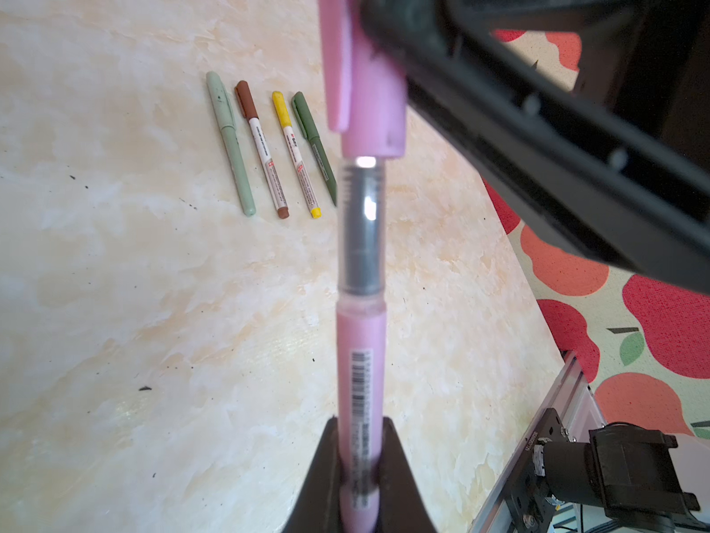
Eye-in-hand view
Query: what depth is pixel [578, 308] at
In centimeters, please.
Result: 61.0 cm
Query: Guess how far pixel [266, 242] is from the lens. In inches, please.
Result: 10.6 in
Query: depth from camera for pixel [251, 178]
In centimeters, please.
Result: 28.3 cm
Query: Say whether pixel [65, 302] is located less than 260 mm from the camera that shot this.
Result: Yep
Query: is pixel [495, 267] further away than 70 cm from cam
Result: Nope
